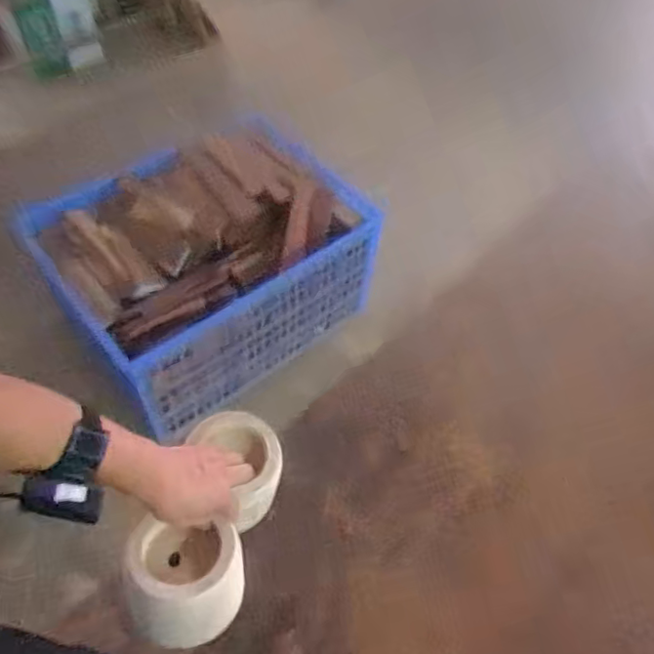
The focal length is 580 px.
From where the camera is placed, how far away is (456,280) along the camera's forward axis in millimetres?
1924

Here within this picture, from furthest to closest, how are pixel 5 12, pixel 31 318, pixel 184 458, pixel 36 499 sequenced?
pixel 5 12 → pixel 31 318 → pixel 184 458 → pixel 36 499

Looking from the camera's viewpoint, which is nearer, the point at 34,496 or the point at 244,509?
the point at 34,496

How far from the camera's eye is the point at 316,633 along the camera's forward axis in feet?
4.358

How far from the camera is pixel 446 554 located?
1454 mm

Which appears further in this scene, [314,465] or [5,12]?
[5,12]

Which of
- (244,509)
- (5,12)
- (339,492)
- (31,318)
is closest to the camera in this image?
(244,509)

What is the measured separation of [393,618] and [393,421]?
1.626 feet

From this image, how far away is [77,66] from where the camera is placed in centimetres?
222.4

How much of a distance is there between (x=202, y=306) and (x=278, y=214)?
346 millimetres

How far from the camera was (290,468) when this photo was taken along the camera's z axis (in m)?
1.556

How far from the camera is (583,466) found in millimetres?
1466

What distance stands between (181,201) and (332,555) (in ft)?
3.187

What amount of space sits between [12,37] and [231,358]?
4.884 ft

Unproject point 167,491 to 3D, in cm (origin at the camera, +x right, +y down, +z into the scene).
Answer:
(-16.5, 17.0, 60.2)

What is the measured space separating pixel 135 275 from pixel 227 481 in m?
0.907

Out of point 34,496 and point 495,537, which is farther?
point 495,537

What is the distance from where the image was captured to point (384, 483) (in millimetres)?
1524

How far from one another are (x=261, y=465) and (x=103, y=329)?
29.94 inches

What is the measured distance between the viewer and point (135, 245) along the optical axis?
1.459m

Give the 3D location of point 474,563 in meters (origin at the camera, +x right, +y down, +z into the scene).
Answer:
(0.366, 0.586, 1.439)

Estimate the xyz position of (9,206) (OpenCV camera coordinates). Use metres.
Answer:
(-0.793, -0.301, 1.459)

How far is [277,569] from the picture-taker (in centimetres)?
139.7
